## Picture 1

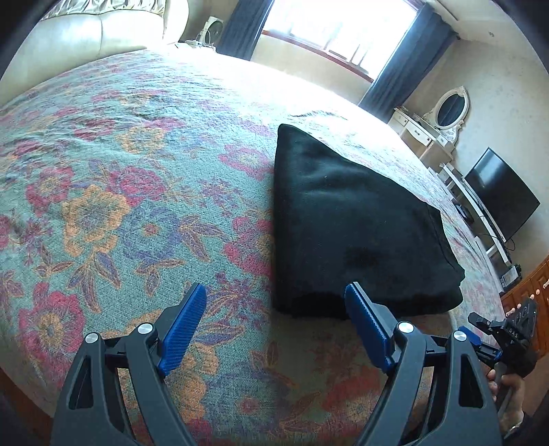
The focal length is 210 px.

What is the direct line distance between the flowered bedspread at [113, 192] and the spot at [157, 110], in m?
0.220 m.

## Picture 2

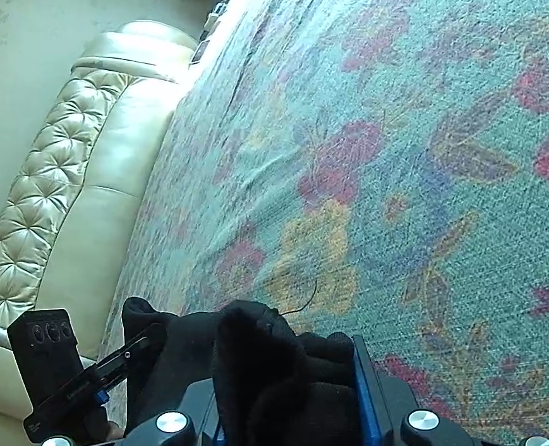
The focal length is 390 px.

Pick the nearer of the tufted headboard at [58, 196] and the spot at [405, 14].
The spot at [405, 14].

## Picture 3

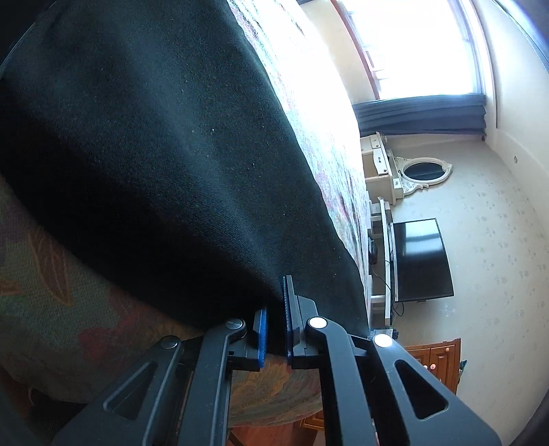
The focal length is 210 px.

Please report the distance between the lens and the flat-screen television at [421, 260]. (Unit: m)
1.451 m.

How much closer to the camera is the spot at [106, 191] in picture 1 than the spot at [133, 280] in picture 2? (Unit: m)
0.815 m.

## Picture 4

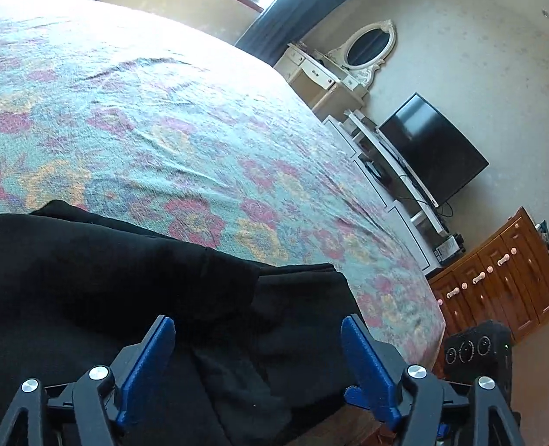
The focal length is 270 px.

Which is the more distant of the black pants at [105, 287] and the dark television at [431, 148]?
The dark television.

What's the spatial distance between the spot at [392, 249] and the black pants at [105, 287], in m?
0.711 m.

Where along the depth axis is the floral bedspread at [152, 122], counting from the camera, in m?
0.363 m.

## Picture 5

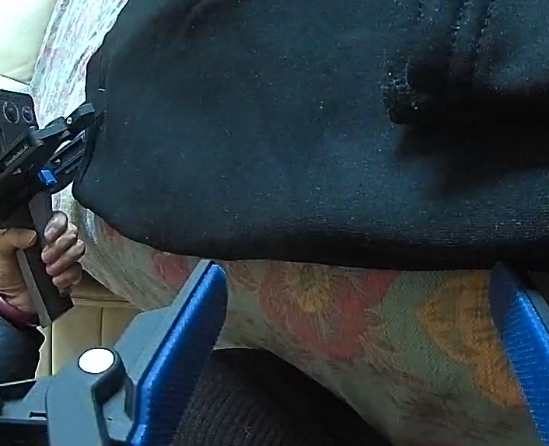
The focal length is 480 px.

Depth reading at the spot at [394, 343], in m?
0.159 m.

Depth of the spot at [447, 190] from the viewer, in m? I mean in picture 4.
1.478 m.

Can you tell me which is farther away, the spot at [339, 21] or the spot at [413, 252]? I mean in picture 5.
The spot at [339, 21].

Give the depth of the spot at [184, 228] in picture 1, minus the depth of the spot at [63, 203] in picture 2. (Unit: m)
-1.168 m.

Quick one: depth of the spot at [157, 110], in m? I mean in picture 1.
0.286 m.

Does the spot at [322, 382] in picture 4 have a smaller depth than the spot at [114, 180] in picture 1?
No.

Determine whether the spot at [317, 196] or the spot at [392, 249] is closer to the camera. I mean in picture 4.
The spot at [317, 196].

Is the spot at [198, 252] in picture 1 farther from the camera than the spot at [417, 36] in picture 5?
Yes.

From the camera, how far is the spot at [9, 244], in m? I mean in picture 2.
1.210 m.

